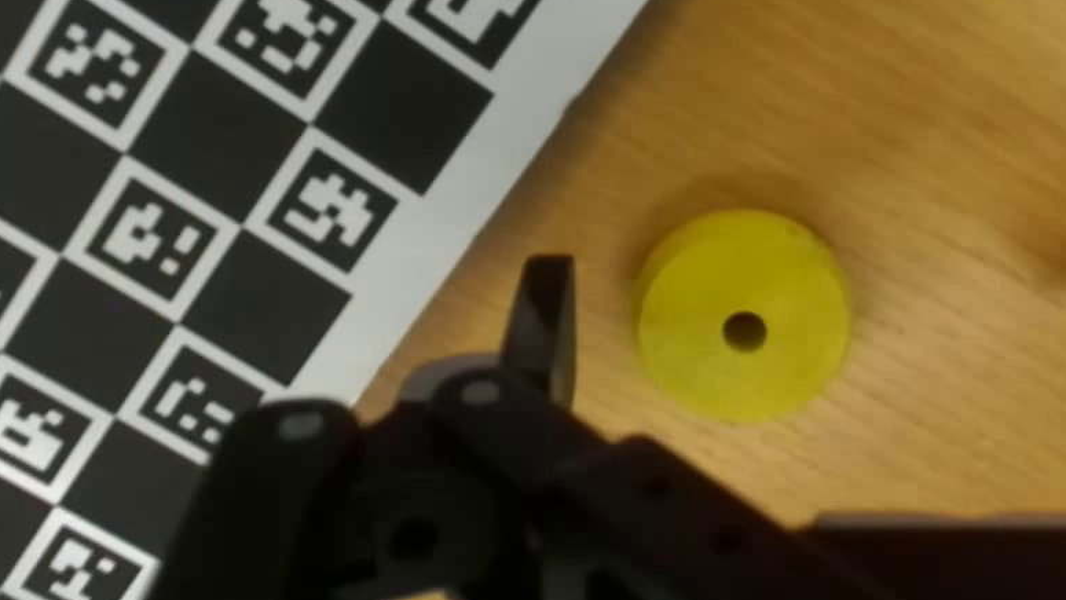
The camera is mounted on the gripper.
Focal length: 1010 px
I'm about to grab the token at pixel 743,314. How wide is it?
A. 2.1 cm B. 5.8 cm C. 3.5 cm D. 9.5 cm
C. 3.5 cm
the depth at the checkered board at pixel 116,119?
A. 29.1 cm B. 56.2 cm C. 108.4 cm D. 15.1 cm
D. 15.1 cm
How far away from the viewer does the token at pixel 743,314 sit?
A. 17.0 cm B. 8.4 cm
A. 17.0 cm
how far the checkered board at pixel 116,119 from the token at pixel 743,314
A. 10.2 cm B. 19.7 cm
A. 10.2 cm
